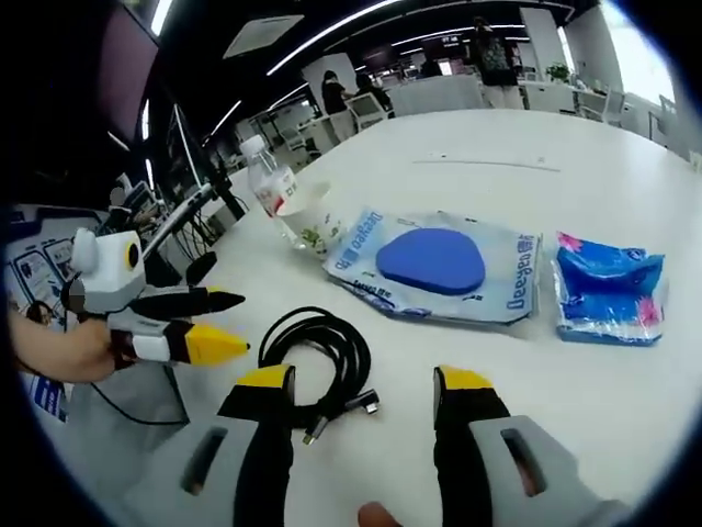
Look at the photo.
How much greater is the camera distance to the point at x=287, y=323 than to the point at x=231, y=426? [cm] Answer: Something like 18.5 cm.
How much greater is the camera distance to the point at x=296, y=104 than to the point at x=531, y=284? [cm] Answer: Something like 431.0 cm.
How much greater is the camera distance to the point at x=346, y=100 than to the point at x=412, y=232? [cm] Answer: Something like 242.6 cm.
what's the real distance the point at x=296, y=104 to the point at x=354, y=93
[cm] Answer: Around 281.7 cm, point to point.
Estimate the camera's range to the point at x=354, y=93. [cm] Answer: Depth: 258.9 cm.
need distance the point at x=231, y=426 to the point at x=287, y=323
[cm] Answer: Somewhere around 18.9 cm.
